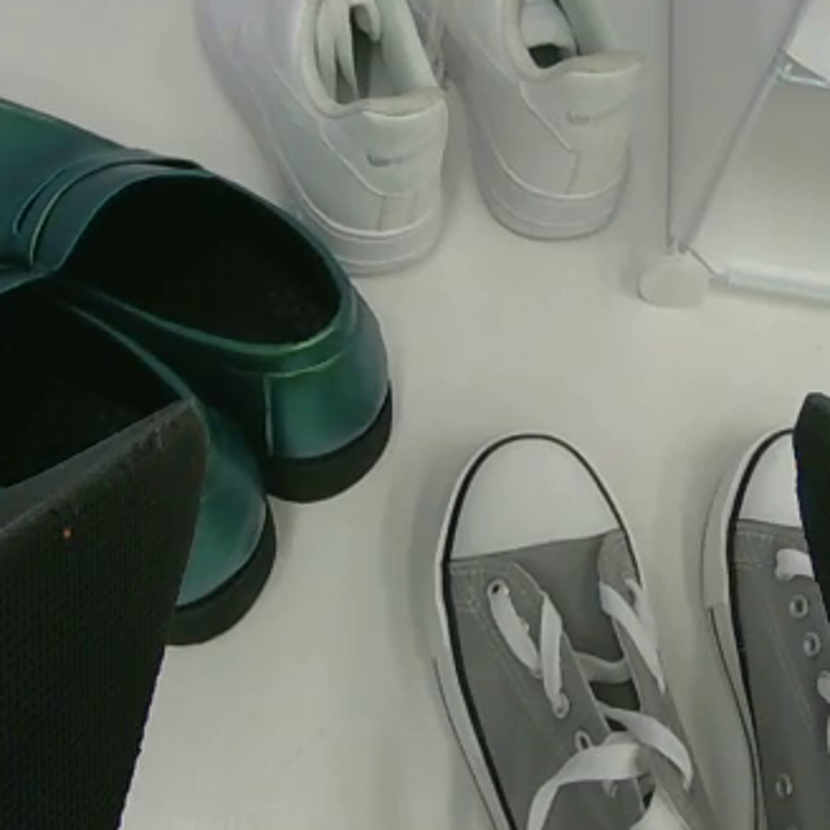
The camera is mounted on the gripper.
From the viewpoint of someone looking back toward the camera, is the green shoe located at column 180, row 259 left of the sneaker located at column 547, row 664?
A. yes B. no

B. no

Which direction, right or left from the camera's perspective, does the green shoe travel if someone pushes it directly toward the sneaker?
A. right B. left

A. right

